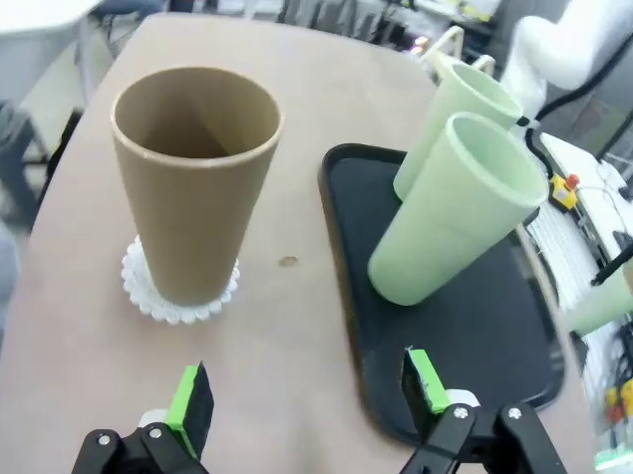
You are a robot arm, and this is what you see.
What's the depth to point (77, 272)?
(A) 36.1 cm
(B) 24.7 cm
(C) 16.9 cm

B

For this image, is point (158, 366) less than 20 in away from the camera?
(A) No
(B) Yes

B

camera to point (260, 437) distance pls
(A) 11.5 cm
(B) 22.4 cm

B

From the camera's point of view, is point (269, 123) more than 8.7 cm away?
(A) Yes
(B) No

A

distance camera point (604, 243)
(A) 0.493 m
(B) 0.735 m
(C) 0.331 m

B

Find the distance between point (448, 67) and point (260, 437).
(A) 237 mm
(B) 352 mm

B

